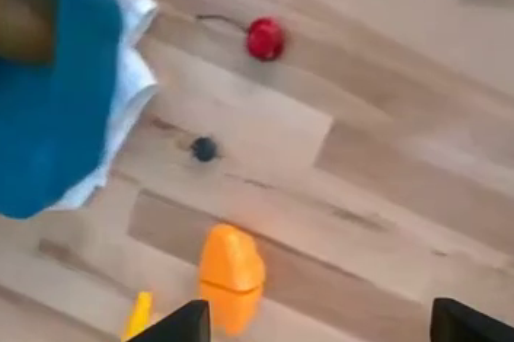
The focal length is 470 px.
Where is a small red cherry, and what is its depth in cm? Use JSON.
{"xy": [264, 32], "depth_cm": 25.3}
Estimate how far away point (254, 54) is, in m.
0.260
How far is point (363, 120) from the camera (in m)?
0.274
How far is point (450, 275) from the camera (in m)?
0.298
